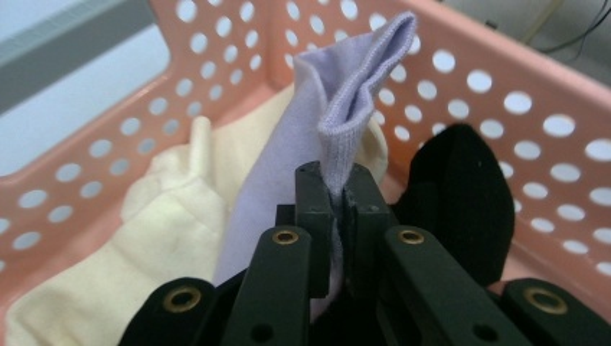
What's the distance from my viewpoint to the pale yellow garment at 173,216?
115 mm.

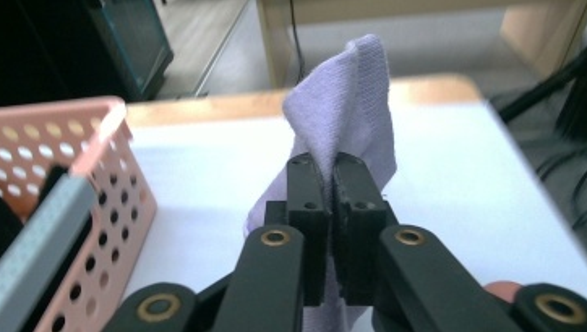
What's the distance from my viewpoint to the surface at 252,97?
386 mm.

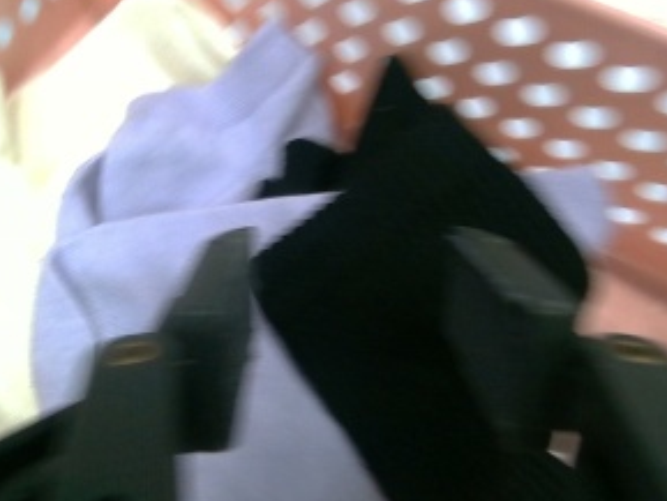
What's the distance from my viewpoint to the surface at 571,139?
151 mm.

